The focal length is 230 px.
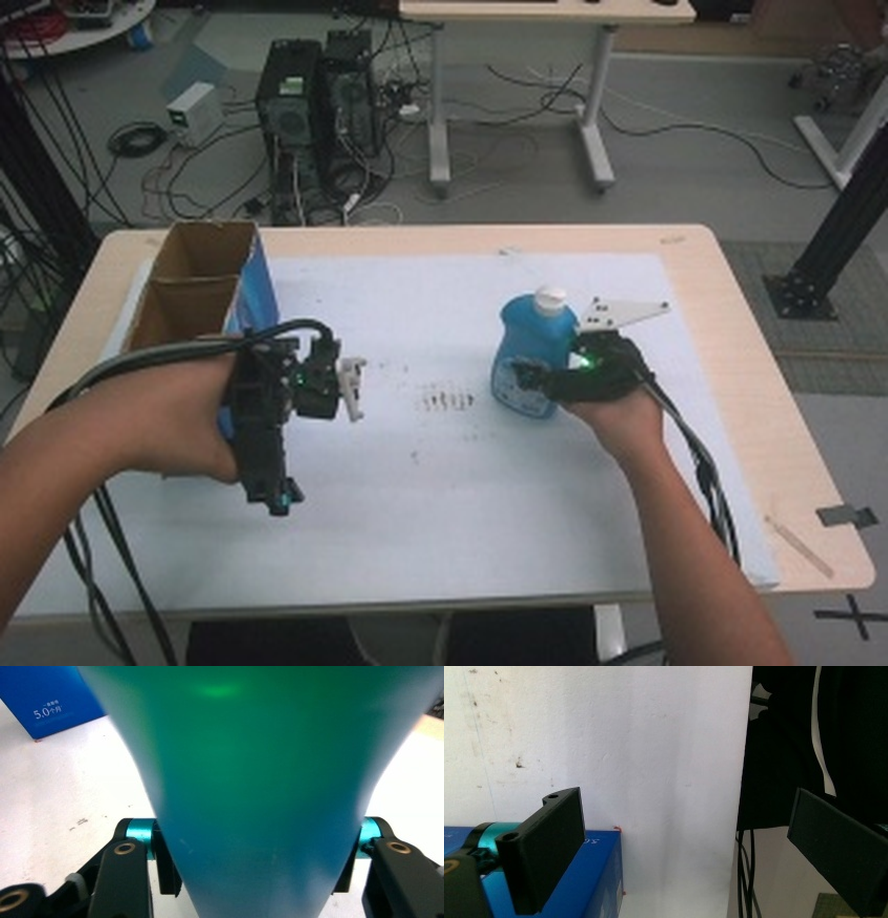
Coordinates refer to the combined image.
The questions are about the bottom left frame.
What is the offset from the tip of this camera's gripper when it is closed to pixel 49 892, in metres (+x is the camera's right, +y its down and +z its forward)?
(-0.132, 0.066, 0.050)

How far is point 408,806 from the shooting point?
0.188 meters

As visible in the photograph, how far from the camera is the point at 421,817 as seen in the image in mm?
180

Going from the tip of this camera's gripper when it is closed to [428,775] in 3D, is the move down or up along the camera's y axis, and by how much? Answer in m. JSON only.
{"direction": "up", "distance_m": 0.021}

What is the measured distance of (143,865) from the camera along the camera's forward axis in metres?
0.063

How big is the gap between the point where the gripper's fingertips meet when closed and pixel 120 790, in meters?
0.161

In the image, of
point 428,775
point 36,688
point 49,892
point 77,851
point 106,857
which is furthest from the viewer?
point 36,688

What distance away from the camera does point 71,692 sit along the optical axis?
0.993 ft

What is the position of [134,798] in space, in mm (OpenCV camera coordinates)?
(-84, 7, 219)

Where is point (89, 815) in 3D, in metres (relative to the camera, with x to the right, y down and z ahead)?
(-0.122, 0.022, 0.209)

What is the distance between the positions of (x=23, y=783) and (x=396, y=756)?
398 mm

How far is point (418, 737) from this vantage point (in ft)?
0.816

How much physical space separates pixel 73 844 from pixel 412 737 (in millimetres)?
359

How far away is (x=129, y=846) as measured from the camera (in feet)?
0.239

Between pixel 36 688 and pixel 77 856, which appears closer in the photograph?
pixel 77 856

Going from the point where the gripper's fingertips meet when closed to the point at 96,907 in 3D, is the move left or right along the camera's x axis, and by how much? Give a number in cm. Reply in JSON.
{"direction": "left", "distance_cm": 3.6}

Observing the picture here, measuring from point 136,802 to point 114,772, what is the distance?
0.057 meters

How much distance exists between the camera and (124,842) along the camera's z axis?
0.074 meters

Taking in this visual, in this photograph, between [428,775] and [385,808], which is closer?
[385,808]

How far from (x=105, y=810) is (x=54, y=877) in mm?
65

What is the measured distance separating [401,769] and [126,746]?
0.301 metres

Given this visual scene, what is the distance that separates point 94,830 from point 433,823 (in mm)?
276

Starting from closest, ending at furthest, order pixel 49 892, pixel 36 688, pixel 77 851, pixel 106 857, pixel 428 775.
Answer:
pixel 106 857 → pixel 49 892 → pixel 77 851 → pixel 428 775 → pixel 36 688

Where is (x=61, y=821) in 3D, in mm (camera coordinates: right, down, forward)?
(-148, 27, 208)

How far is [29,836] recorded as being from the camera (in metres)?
0.199

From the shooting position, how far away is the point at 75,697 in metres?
0.308

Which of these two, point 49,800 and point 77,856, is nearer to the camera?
point 77,856
